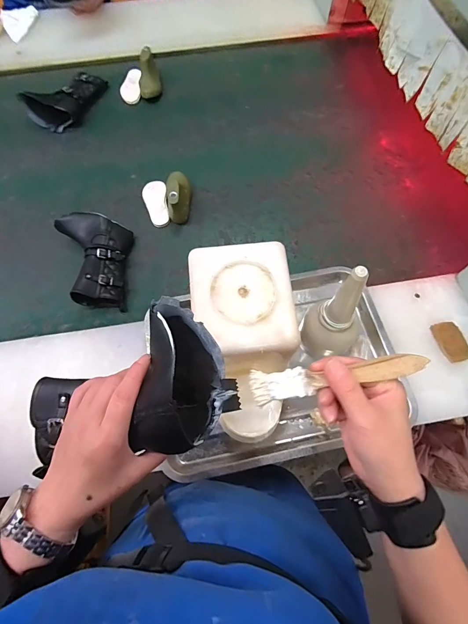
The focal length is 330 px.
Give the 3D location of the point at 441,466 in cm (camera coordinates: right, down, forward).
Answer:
(69.0, 51.3, 108.4)

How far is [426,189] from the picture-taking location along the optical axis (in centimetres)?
75.3

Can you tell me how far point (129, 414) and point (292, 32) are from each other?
1172 mm

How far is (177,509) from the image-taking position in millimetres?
336

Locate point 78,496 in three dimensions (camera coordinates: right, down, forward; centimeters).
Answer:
(-12.2, 14.5, 25.6)

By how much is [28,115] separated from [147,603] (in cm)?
107.3

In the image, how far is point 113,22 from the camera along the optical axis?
1010 mm

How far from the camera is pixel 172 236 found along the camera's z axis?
714 mm

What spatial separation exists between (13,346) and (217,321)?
40.0 centimetres

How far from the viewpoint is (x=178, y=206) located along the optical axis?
71.7 cm

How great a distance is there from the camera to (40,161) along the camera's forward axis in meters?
0.811

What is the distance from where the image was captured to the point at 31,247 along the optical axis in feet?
2.292

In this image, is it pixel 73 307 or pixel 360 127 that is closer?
pixel 73 307

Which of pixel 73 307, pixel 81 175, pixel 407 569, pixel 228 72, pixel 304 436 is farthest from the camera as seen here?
pixel 228 72

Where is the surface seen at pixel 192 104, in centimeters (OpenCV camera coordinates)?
(-11.1, -55.9, 87.9)

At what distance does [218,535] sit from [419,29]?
886 millimetres

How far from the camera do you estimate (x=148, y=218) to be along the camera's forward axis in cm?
73.5

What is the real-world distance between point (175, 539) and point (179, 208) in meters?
0.610

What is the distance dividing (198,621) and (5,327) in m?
0.634

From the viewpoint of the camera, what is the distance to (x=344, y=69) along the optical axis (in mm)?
935

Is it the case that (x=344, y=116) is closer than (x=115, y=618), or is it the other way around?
(x=115, y=618)

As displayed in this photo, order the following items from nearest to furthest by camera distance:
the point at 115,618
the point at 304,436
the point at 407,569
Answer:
the point at 115,618
the point at 407,569
the point at 304,436

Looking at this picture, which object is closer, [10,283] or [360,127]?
[10,283]
